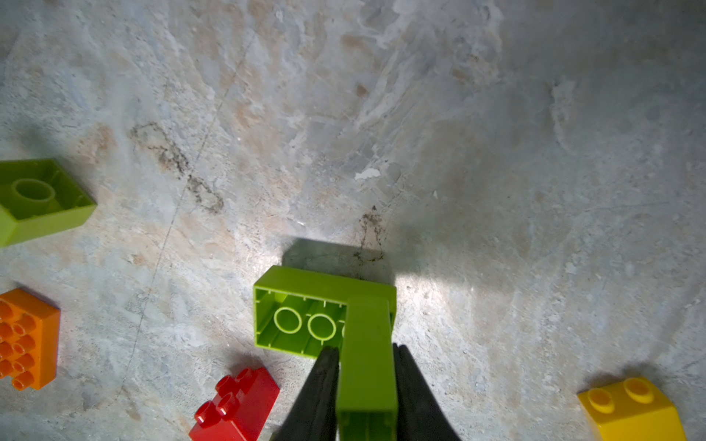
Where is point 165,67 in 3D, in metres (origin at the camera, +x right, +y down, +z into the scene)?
(-0.089, -0.064, 0.112)

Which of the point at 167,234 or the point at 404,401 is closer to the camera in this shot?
the point at 404,401

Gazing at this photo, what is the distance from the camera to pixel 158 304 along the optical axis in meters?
0.149

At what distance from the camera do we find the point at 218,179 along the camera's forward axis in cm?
12.4

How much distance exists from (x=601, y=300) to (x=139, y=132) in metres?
0.238

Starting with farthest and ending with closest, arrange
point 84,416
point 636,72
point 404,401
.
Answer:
1. point 84,416
2. point 636,72
3. point 404,401

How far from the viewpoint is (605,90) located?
0.320ft

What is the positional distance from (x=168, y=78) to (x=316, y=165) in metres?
0.077

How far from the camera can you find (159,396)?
0.559ft

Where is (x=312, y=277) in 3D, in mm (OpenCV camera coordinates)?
(-23, 27, 120)

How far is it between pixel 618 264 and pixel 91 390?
33.2 centimetres

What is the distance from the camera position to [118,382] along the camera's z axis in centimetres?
17.1

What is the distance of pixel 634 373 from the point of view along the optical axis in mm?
128

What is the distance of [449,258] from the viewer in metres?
0.122

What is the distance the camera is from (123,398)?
0.575 feet

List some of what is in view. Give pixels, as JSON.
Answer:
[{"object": "short lime brick", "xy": [367, 363]}]

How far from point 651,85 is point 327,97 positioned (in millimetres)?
128

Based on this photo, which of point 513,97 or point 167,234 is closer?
point 513,97
